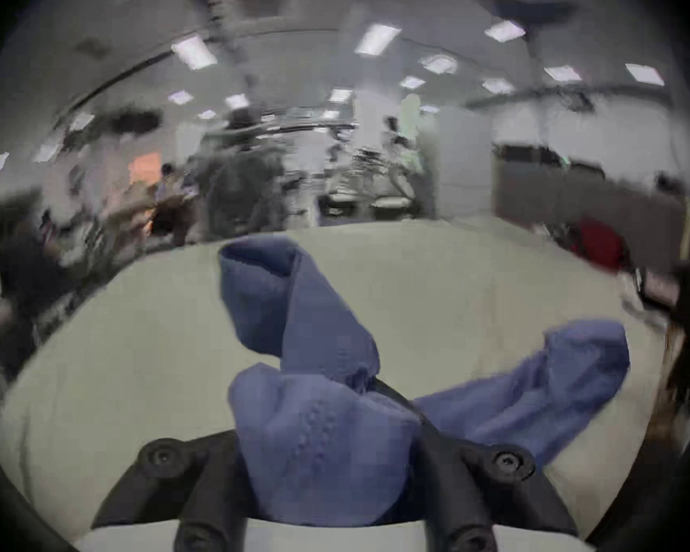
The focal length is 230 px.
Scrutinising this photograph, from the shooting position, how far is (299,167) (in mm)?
6645

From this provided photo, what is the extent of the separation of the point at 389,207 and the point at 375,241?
2.298 m

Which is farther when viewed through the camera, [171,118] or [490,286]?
[171,118]

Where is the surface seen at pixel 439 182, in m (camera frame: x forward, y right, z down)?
(2.911, 1.362, -1.338)

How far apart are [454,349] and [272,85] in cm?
845.0

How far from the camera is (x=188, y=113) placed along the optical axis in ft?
15.423

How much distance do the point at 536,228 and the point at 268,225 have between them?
1475 millimetres

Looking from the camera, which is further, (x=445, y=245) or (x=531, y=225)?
(x=531, y=225)

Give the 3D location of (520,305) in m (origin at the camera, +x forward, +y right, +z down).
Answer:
(0.365, 0.349, 0.061)

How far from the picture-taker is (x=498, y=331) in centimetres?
31.1

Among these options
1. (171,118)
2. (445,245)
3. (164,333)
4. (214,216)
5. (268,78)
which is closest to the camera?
(164,333)

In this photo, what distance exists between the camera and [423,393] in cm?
23.4

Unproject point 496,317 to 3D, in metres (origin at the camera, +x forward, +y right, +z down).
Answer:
(0.343, 0.269, 0.075)

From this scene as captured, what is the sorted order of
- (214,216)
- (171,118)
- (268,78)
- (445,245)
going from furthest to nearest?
1. (268,78)
2. (171,118)
3. (214,216)
4. (445,245)

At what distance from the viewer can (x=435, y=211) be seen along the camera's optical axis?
3.103 meters

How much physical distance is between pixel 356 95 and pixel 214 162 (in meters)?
5.647

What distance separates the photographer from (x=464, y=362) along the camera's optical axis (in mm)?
267

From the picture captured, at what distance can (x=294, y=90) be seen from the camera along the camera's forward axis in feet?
18.474

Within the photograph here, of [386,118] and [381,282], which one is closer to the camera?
[381,282]

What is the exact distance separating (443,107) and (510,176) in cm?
236.6

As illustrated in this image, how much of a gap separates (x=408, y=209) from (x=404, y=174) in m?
0.561

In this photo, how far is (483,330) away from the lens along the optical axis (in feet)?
1.053

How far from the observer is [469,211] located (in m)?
3.119
